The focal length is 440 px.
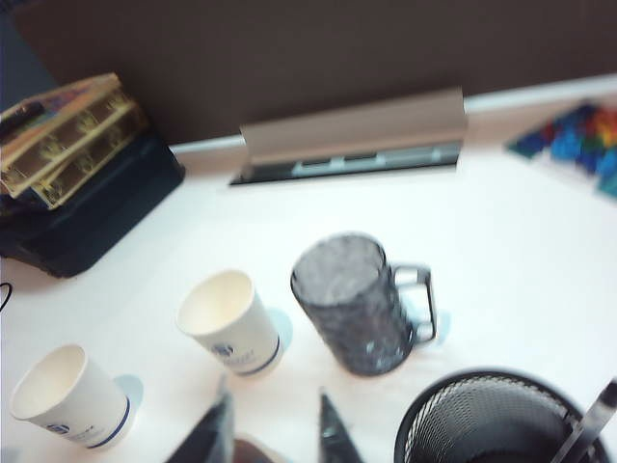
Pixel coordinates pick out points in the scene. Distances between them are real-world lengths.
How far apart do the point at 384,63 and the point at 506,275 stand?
360 millimetres

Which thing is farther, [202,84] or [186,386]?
[202,84]

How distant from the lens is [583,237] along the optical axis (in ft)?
1.275

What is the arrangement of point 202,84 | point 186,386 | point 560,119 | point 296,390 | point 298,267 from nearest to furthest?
point 298,267 → point 296,390 → point 186,386 → point 560,119 → point 202,84

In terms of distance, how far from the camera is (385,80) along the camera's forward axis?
0.629 metres

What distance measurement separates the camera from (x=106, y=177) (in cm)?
70.1

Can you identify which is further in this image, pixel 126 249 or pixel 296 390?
pixel 126 249

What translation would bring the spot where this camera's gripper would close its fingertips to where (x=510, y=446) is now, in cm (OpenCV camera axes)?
(12.6, 9.2, 16.7)

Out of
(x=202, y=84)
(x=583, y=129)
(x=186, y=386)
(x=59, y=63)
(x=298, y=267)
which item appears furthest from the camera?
(x=59, y=63)

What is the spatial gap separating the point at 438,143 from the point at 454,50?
0.385 ft

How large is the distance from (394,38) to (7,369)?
66.2cm

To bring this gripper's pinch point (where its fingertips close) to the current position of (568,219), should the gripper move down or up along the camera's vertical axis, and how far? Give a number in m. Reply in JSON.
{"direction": "up", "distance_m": 0.047}

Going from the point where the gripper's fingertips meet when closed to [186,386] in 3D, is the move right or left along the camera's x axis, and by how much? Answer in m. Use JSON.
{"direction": "left", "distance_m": 0.115}

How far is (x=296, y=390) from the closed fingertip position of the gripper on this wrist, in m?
0.300

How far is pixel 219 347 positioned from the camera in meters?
0.363

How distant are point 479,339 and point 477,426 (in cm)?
10.8

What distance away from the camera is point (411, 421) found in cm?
22.2

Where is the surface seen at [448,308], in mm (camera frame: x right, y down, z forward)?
(118, 68, 384)

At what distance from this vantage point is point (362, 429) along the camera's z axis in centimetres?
33.1

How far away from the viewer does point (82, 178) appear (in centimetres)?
72.1

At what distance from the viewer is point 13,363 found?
570 mm

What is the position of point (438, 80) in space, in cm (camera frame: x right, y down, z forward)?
(17.0, -20.5, 60.3)

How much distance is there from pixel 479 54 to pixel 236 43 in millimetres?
352

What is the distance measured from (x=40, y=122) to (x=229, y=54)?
1.039 ft

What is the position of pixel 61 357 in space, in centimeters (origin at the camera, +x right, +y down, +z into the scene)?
(-23.4, 11.8, 40.8)

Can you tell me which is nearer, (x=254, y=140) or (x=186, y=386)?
(x=186, y=386)

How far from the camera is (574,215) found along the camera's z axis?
41.1cm
